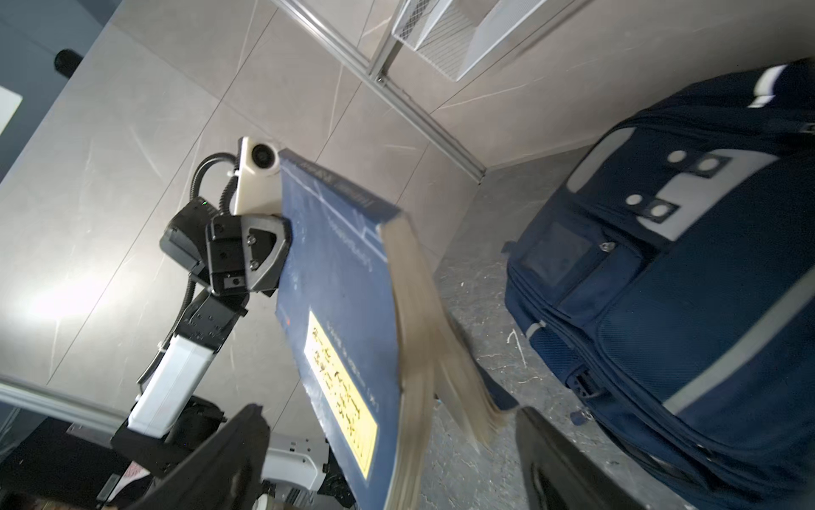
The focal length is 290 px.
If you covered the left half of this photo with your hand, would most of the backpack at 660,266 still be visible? yes
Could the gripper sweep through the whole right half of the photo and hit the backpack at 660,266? yes
